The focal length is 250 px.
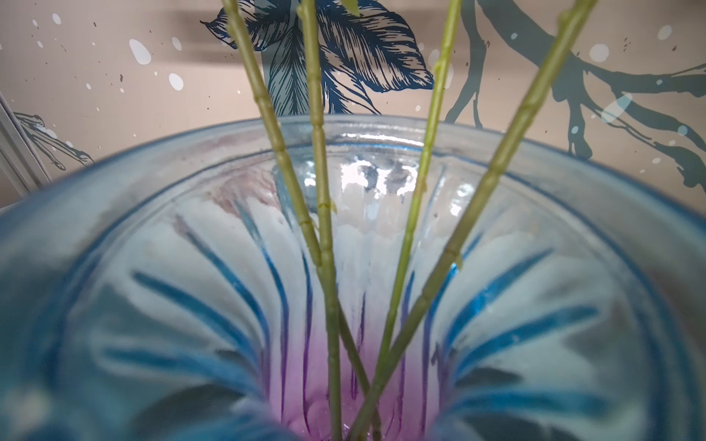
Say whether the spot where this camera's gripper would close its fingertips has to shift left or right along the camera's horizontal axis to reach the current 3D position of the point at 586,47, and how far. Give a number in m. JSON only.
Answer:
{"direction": "right", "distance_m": 0.260}

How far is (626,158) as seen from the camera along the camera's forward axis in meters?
0.31

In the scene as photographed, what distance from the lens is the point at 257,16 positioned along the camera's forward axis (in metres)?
0.33

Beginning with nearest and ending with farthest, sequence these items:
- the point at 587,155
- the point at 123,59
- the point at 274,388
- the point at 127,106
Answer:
the point at 274,388
the point at 587,155
the point at 123,59
the point at 127,106

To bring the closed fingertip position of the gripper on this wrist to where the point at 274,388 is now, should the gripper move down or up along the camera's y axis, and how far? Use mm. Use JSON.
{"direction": "down", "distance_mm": 51}

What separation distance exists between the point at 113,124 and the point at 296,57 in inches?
14.76

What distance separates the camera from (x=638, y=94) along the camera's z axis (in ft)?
0.92

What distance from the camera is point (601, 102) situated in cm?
29.1

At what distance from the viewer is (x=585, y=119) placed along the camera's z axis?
0.991 ft

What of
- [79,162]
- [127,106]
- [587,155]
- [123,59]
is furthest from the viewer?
[79,162]

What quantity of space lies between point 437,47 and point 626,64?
0.664 ft

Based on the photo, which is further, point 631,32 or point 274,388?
point 631,32

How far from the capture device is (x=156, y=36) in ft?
1.20

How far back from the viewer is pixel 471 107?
32.5cm

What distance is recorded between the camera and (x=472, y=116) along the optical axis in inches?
12.93

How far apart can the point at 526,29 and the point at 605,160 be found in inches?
7.39

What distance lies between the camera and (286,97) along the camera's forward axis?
0.37 metres

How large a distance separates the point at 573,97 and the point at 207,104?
0.51m

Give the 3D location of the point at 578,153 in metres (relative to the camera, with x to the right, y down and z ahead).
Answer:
(0.293, -0.077, 0.320)

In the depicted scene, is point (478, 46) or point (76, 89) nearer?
point (478, 46)

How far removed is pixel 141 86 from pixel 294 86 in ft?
0.88

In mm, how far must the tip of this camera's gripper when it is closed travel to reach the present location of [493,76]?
346

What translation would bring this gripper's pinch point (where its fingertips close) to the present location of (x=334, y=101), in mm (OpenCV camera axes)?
(-24, -206, 262)

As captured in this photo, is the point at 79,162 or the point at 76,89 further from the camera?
the point at 79,162

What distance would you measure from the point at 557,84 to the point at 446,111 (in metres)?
0.12

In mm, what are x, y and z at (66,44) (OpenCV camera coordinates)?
(-458, -258, 395)

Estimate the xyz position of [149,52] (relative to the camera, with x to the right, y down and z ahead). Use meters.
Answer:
(-0.309, -0.236, 0.377)
